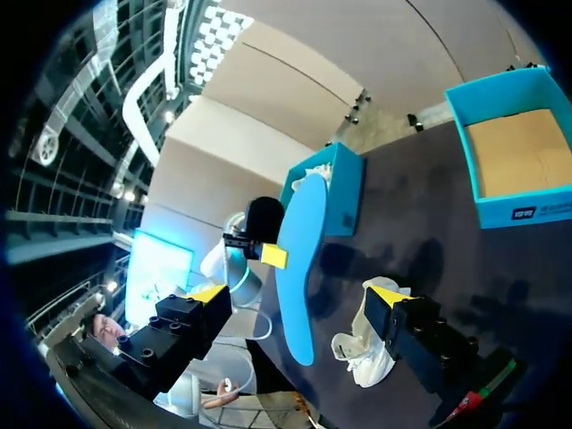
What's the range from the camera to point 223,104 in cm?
roughly 179 cm
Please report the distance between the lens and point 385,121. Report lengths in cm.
roughly 170 cm
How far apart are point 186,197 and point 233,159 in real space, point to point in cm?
roughly 63 cm
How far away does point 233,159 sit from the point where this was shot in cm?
roughly 166 cm
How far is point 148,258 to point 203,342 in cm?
roughly 184 cm
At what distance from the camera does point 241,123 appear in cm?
roughly 186 cm
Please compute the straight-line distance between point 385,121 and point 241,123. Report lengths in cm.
roughly 160 cm
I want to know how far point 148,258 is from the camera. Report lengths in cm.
roughly 130 cm
